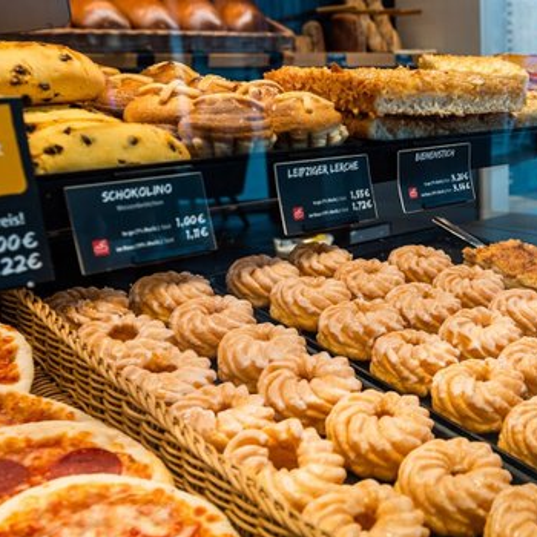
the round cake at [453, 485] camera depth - 34.9 inches
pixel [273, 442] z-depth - 36.9 inches
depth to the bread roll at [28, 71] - 41.2 inches
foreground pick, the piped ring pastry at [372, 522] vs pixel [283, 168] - The piped ring pastry at [372, 522]
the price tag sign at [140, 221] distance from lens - 38.7 inches
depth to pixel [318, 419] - 39.5 inches
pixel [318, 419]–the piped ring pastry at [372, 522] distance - 6.1 inches
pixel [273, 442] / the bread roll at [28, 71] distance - 16.0 inches
